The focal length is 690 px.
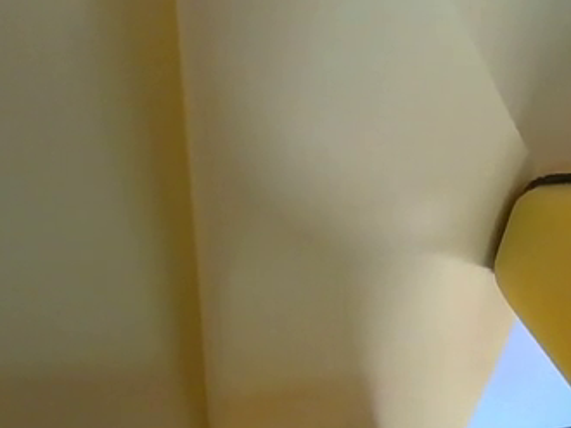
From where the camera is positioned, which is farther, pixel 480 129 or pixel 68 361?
pixel 480 129

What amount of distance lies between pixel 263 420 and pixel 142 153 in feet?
0.113

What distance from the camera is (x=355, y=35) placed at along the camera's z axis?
7.4 centimetres

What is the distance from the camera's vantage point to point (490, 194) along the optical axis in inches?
3.64

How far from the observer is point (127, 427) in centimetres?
7.0

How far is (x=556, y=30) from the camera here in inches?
3.66

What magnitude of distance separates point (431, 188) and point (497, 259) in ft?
0.059

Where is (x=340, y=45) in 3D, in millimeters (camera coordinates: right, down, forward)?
(6, -18, 73)

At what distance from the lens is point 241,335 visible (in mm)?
75

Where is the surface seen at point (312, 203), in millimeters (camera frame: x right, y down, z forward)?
(3, -1, 76)

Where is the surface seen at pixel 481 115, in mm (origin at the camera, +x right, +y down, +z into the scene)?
(26, -13, 88)

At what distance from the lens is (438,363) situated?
0.313 feet

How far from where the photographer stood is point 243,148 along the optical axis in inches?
2.75

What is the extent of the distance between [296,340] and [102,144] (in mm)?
32

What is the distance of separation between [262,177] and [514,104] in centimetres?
4.1

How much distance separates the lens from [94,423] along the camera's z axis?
6.8 cm

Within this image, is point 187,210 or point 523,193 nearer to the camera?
point 187,210

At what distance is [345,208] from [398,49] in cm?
1.9

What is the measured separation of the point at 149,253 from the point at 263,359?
0.019 metres

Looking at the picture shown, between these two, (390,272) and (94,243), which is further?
(390,272)

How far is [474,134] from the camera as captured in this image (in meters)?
0.088
